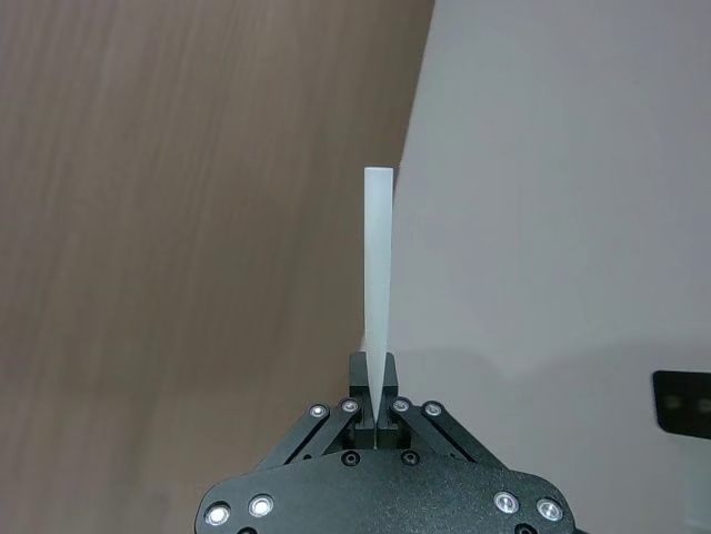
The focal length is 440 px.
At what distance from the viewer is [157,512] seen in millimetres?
449

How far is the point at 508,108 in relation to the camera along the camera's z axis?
614 mm

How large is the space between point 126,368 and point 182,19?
28.8 centimetres

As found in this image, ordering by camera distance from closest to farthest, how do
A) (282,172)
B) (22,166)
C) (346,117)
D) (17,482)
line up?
(22,166) → (17,482) → (282,172) → (346,117)

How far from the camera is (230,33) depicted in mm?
385

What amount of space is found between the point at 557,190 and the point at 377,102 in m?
0.301

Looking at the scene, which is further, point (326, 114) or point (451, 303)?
point (451, 303)

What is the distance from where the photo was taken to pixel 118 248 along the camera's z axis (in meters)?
0.336

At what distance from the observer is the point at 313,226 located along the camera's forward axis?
604mm

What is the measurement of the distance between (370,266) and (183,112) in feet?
0.954

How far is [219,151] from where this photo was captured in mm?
409

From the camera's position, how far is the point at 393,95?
2.387 ft

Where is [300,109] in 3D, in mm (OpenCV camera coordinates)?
(-63, -185, 507)

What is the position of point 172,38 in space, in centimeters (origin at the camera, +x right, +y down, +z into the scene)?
(-14.0, -17.8, 33.5)

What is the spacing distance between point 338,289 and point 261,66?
15.30 inches

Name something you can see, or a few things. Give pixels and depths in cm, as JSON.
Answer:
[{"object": "straw", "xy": [378, 279], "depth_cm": 14.6}]

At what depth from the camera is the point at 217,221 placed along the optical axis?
430mm

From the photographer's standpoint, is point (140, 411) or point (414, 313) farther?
point (414, 313)
